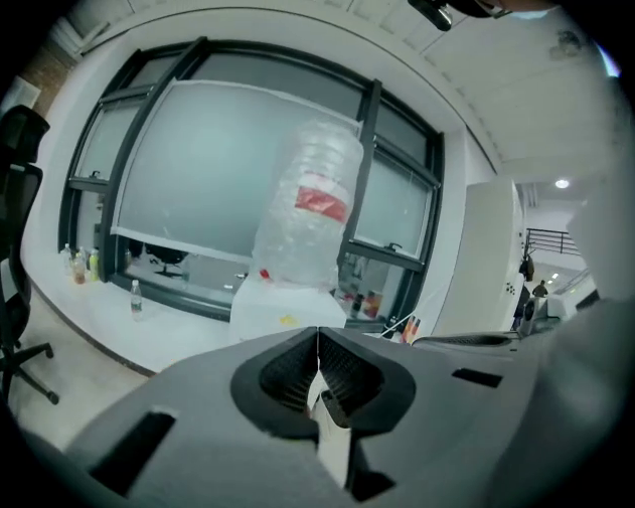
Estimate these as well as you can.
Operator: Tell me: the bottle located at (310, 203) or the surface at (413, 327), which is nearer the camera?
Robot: bottle located at (310, 203)
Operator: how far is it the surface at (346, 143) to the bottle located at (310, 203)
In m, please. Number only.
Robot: 0.206
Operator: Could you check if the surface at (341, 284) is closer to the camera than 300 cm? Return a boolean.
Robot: True
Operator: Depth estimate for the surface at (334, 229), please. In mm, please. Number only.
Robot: 394
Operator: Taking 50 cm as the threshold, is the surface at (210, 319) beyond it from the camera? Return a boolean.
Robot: True
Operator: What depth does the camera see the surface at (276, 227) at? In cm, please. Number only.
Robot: 35.5
